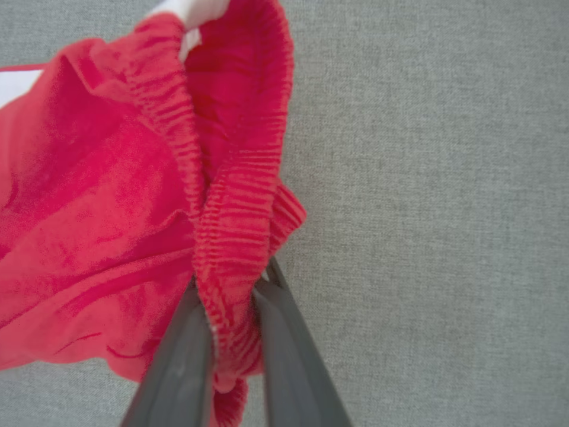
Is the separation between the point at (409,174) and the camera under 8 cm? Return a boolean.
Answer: false
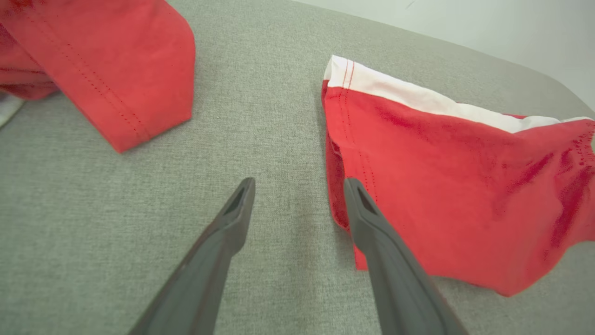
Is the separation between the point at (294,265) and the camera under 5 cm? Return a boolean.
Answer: false
